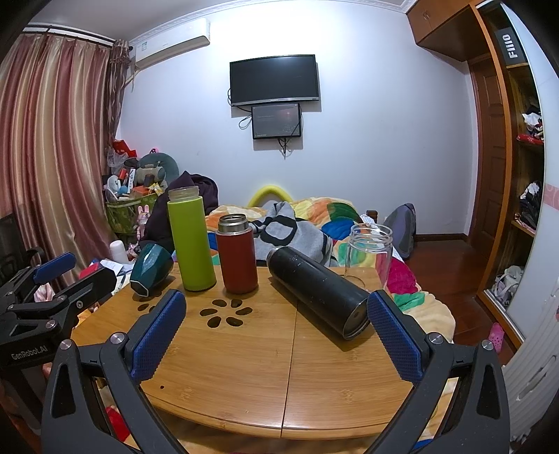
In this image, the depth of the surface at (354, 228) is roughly 0.30 m.
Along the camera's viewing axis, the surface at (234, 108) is 1.66 m out.
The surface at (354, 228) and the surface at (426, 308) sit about 0.32 m from each other.
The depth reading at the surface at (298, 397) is 0.17 m.
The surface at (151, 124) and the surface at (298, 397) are 2.41 m apart.
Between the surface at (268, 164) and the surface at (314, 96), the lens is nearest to the surface at (314, 96).
